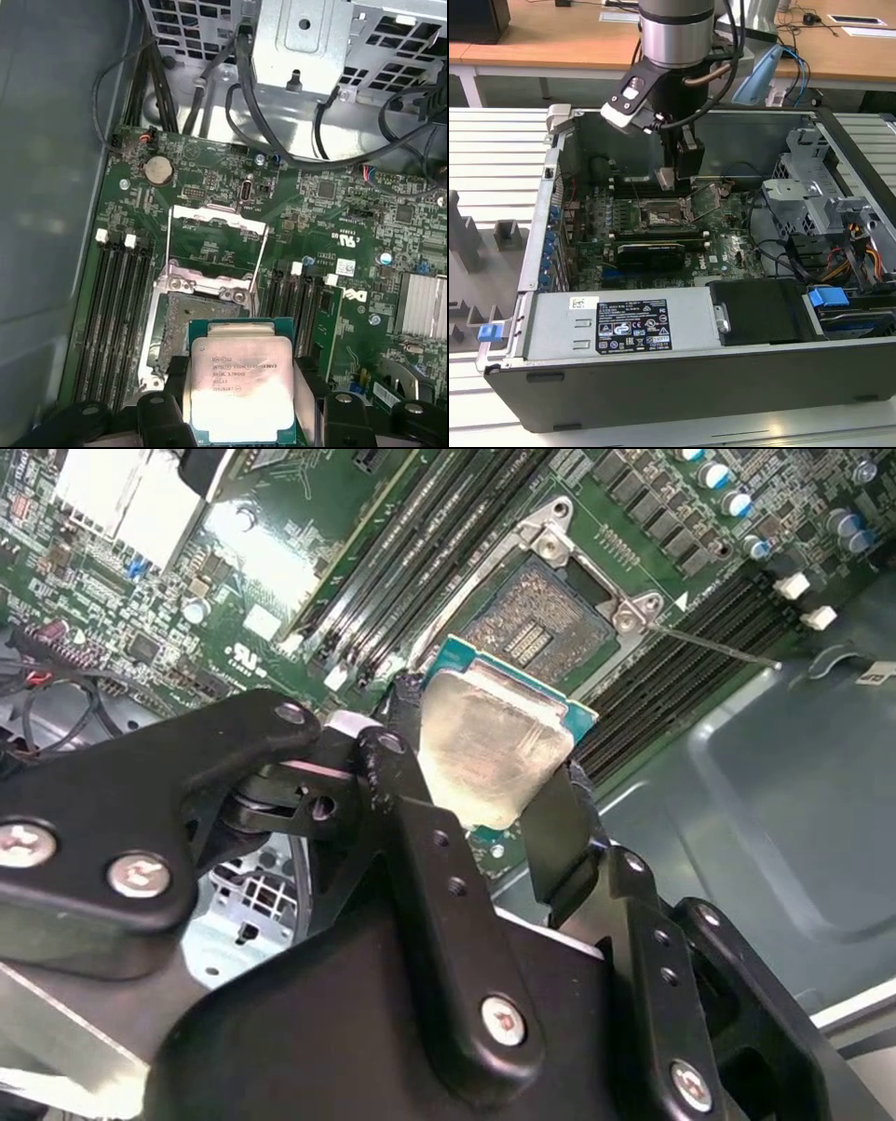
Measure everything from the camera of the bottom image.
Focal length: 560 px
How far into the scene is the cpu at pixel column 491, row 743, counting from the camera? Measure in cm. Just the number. 14.5
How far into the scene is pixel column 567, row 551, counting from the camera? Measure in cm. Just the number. 21.9
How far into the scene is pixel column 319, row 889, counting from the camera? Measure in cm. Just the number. 10.4
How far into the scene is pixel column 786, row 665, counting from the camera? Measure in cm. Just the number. 24.6
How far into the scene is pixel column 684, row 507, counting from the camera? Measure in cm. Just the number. 21.1
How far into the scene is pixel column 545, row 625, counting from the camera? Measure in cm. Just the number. 23.7
